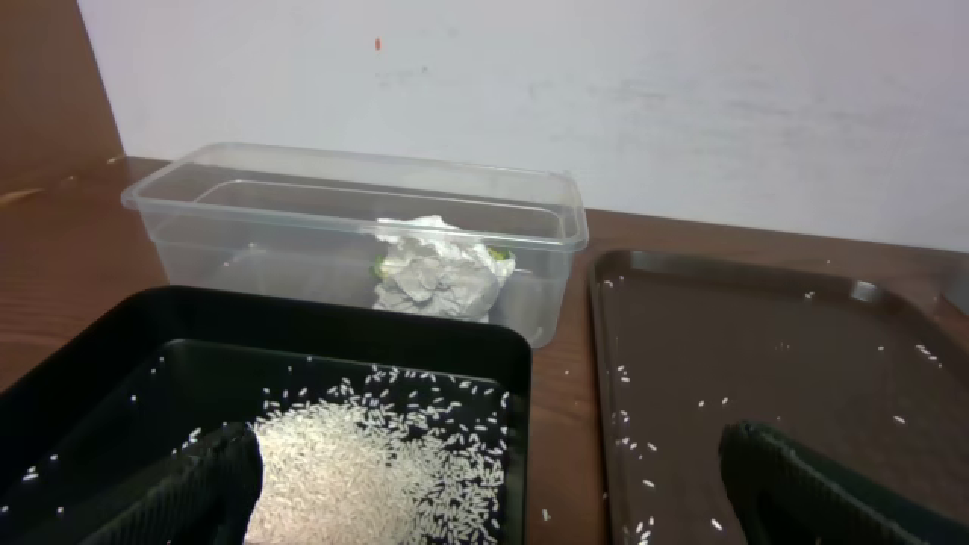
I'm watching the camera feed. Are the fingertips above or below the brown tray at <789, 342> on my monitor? Below
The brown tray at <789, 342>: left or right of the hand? Right
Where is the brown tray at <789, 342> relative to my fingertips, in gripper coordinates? 24.8 centimetres to the right; 15.6 centimetres down; 26.6 centimetres forward
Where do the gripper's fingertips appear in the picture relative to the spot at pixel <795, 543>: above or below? Above
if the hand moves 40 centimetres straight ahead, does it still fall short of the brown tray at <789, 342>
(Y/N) N
